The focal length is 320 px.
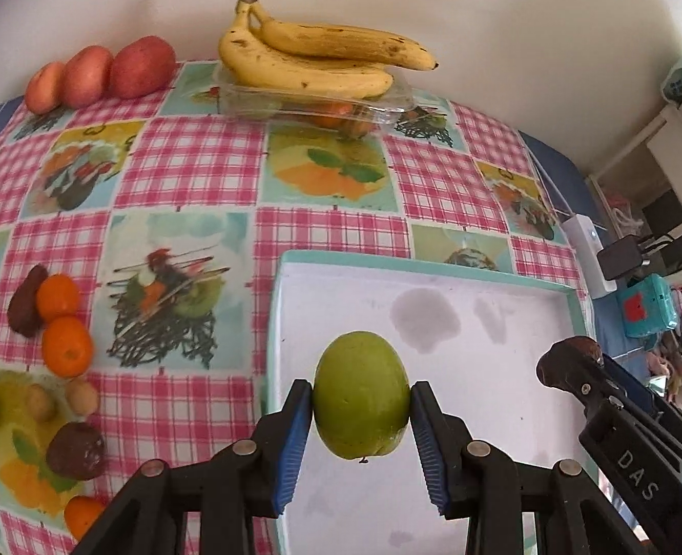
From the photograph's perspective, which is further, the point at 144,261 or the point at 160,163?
the point at 160,163

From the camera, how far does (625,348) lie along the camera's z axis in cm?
29.9

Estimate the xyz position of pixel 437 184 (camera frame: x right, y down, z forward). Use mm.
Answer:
(93, -93, 290)

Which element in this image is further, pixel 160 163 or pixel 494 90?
pixel 494 90

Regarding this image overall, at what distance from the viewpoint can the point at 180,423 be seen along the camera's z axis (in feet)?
0.521

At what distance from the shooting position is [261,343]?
7.61 inches

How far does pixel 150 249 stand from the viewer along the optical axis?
196mm

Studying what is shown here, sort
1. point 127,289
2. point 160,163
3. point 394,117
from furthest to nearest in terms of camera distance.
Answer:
point 394,117, point 160,163, point 127,289

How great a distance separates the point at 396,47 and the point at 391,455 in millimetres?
342

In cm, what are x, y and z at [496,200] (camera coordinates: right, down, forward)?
(16.9, -8.8, 30.9)

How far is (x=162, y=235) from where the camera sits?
20.2cm

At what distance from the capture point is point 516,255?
28.2 cm

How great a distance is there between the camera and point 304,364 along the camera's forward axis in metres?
0.192

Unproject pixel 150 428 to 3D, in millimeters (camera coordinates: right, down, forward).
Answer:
(-119, 89, 152)

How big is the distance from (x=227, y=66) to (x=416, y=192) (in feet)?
0.667

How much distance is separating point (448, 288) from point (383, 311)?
6.1 cm

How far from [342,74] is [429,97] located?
0.196 metres

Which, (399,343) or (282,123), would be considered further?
(282,123)

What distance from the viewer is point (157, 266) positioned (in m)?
0.194

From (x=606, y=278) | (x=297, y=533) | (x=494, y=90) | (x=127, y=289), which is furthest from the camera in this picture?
(x=494, y=90)

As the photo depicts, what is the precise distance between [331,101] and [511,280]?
0.705ft

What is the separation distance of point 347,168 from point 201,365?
0.198 metres

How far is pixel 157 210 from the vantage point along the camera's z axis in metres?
0.206
